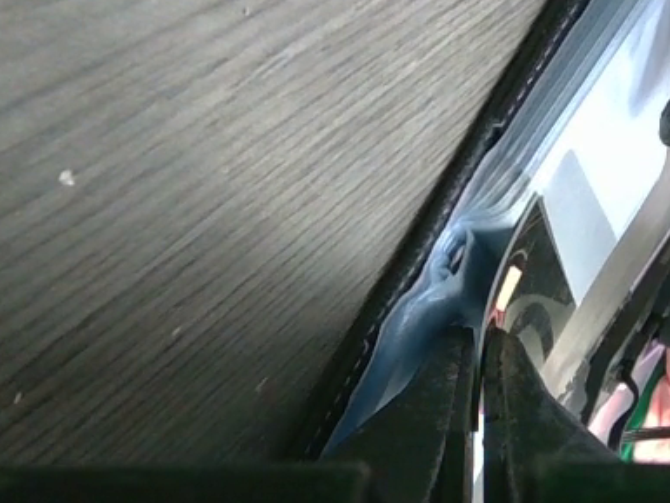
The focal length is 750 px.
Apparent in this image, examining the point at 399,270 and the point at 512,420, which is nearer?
the point at 512,420

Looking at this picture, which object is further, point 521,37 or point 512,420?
point 521,37

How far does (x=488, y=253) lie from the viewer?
0.132m

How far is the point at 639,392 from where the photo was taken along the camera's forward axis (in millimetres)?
469

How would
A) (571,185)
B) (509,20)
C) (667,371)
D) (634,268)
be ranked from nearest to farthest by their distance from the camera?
1. (509,20)
2. (571,185)
3. (634,268)
4. (667,371)

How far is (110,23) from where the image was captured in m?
0.062

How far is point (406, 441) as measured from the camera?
86 mm

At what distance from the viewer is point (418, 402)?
99 millimetres

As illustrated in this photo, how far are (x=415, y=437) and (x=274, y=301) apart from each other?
0.026 m

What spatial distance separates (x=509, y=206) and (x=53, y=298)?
0.082 meters

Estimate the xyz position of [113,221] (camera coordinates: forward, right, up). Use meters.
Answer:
(0.072, -0.019, 0.003)

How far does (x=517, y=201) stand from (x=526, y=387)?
0.134 feet

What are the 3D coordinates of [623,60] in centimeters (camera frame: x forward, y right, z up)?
(13.8, 5.6, 3.7)

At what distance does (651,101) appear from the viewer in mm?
158

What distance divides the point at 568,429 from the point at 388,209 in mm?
43

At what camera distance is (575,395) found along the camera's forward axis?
1.196 feet

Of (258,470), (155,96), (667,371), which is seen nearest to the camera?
(258,470)

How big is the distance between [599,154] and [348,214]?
7.1 centimetres

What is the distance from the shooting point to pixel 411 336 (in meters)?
0.128

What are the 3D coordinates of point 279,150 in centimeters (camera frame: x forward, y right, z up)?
(8.5, -0.6, 1.1)

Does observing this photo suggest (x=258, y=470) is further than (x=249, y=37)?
No

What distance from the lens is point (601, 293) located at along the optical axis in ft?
0.994
